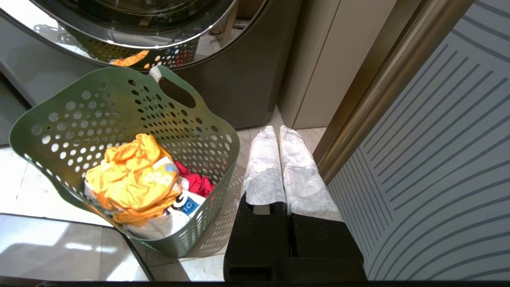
Prompt: I'd like to know the width of the yellow garment at pixel <135, 189>. (Unit: centimeters) Don't use digits.
Response: twenty centimetres

Prompt: Distance of the yellow garment at pixel <135, 189> from the lens (centimeters)? Don't use digits.
Response: sixty-two centimetres

Prompt: What's the spatial distance between the laundry basket at pixel <116, 106> and the yellow garment at pixel <135, 189> (centimeters)? Don't use digits.
Response: twenty-two centimetres

